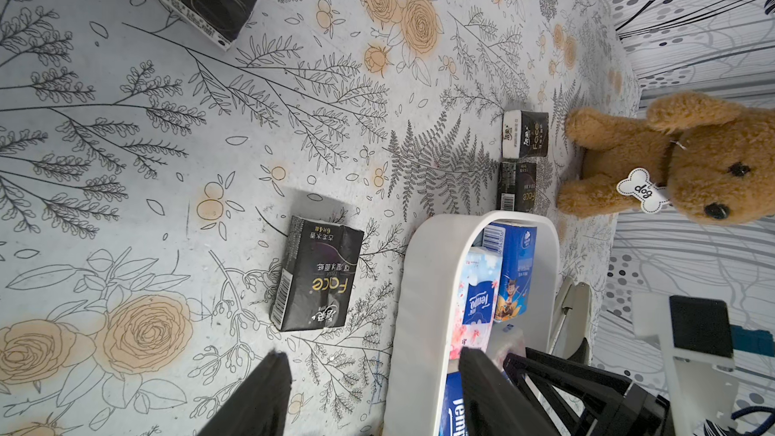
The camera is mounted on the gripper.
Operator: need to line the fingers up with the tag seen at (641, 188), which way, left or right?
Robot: Right
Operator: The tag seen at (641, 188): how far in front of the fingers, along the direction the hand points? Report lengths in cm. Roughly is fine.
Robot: Approx. 27 cm
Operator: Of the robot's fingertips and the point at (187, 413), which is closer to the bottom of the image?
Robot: The point at (187, 413)
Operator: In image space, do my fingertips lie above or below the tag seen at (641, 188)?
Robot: Below
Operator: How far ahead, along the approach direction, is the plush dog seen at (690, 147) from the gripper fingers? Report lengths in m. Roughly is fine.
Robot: Approx. 0.25 m
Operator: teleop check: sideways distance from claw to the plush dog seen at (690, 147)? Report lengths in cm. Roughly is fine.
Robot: 36 cm to the right
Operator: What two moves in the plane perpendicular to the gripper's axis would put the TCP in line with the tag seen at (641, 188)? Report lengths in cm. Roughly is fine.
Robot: 34 cm to the right and 7 cm down
